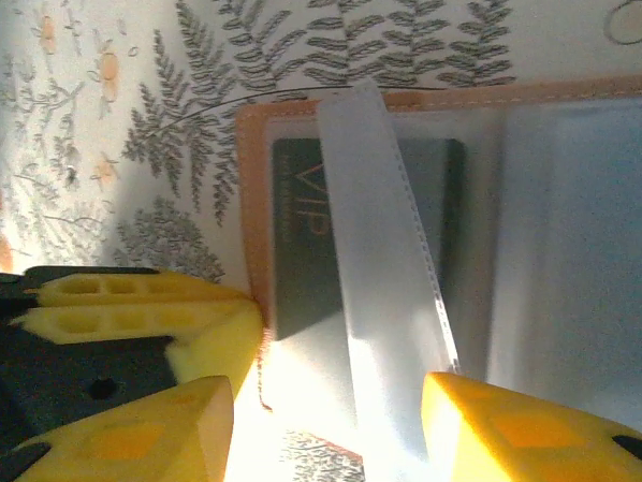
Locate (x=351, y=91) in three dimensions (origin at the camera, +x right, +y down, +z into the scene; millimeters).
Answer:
(8, -39, 109)

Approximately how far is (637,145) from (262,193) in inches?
3.84

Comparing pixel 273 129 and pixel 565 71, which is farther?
pixel 273 129

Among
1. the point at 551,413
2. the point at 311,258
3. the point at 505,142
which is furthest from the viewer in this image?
the point at 311,258

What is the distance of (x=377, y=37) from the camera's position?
104 mm

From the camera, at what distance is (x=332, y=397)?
0.127 metres

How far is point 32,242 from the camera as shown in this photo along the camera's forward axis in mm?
253

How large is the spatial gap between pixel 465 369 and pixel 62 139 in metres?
0.214

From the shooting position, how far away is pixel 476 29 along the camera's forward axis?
0.090 meters

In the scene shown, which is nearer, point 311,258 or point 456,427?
point 456,427

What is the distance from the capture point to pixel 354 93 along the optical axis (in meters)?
0.104

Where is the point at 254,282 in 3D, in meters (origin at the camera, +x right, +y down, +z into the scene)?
(-0.022, 0.014, 0.143)

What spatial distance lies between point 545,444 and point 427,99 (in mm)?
75

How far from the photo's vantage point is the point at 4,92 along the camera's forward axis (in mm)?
241

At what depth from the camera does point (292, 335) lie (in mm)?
130

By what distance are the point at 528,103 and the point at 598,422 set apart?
0.062m

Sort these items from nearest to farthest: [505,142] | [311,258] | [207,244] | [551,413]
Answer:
[551,413]
[505,142]
[311,258]
[207,244]

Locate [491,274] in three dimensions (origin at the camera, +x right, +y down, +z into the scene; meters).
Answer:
(0.040, 0.008, 0.097)

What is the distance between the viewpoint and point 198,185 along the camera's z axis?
0.153 meters

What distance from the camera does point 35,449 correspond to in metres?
0.063

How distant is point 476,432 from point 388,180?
0.058 metres

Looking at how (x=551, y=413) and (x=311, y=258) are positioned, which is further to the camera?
(x=311, y=258)

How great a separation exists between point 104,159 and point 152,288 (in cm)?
8.6
